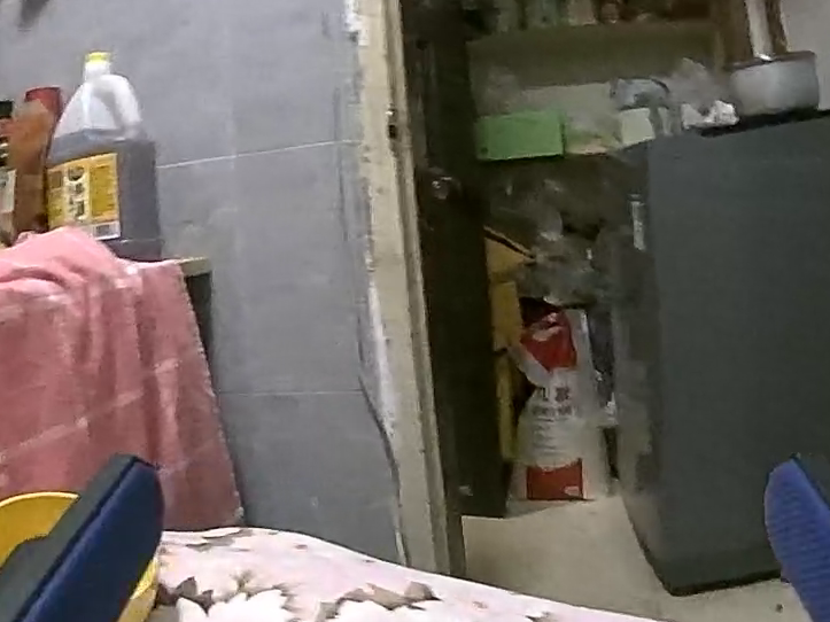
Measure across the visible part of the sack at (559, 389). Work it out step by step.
True span ≈ 48.3 cm
Opposite edges: (559, 310), (559, 500)
Apparent span = 500 - 310 = 190 px
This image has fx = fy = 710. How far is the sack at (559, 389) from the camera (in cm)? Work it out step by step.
Depth = focal length * true span / apparent span = 710 * 48.3 / 190 = 180.5 cm
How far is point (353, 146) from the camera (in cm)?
81.6
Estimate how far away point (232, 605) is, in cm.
43.2
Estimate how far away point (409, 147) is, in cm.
85.3
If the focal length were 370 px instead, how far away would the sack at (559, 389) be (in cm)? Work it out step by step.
Depth = focal length * true span / apparent span = 370 * 48.3 / 190 = 94.1 cm
